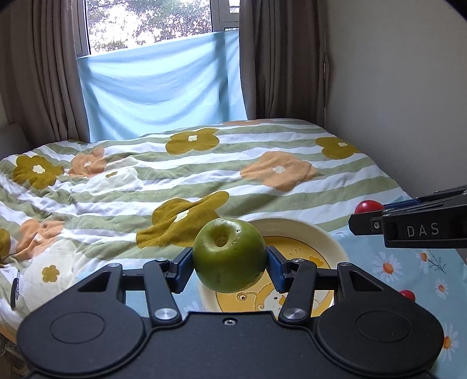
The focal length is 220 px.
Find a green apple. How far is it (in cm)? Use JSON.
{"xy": [229, 255], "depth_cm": 12.1}
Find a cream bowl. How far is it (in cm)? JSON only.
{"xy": [336, 248], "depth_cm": 27.4}
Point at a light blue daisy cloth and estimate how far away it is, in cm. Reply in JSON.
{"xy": [409, 268], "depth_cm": 25.7}
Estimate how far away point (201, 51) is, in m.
1.158
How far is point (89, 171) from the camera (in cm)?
91.7
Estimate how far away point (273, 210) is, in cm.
64.9
